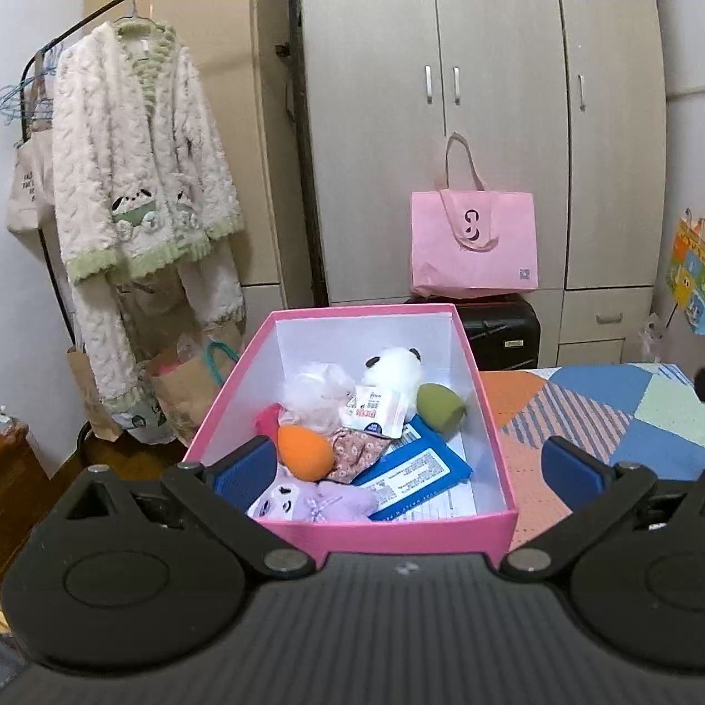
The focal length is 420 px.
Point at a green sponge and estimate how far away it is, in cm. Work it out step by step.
Pixel: (439, 409)
Opposite edges: (428, 425), (451, 390)
Span in pixels = √((451 − 428)² + (425 − 390)²) = 42 px
Physical span ≈ 3.9 cm
Depth = focal length × physical span / span in pixels = 420 × 3.9 / 42 = 39.0 cm
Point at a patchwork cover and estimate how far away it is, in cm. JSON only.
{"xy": [621, 423], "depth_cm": 41.3}
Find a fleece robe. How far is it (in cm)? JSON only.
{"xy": [143, 184], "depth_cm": 75.1}
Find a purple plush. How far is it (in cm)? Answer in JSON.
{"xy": [328, 500], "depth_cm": 28.7}
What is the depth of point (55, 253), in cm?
101.1
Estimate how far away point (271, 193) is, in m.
1.148
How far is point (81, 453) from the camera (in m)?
1.158
